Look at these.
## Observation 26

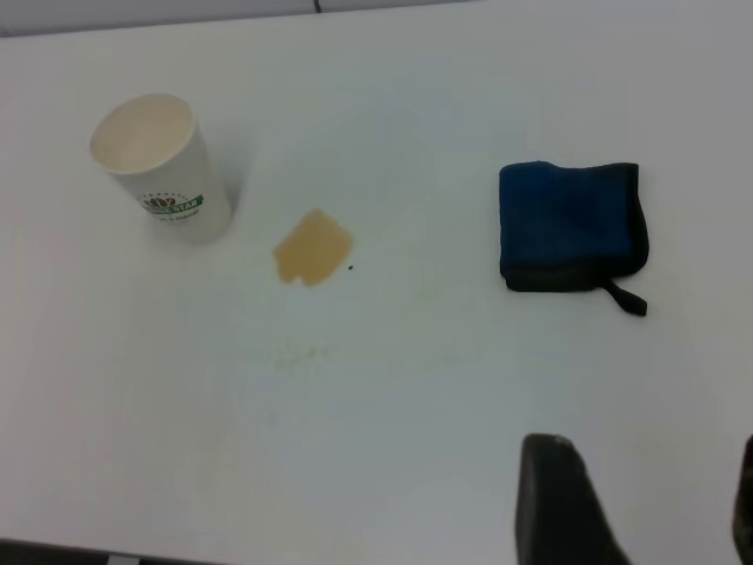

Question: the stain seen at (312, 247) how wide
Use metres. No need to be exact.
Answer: 0.07

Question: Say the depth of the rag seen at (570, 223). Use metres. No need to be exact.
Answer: 0.56

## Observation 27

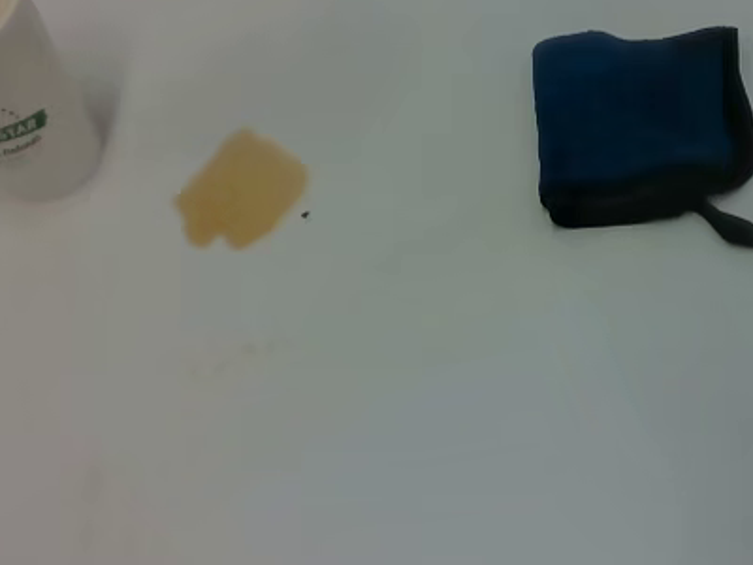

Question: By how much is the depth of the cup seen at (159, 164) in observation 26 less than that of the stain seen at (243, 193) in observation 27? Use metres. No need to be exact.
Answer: 0.08

